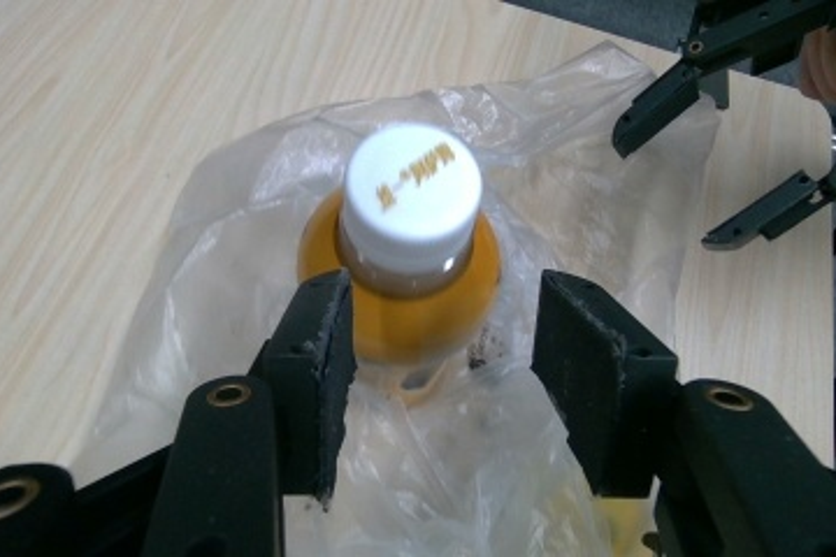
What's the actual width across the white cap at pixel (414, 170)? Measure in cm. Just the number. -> 2.8
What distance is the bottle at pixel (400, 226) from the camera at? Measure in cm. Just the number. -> 10.3
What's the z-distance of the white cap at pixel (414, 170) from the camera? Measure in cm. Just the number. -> 10.7
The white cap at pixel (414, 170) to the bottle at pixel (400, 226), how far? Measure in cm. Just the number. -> 1.3
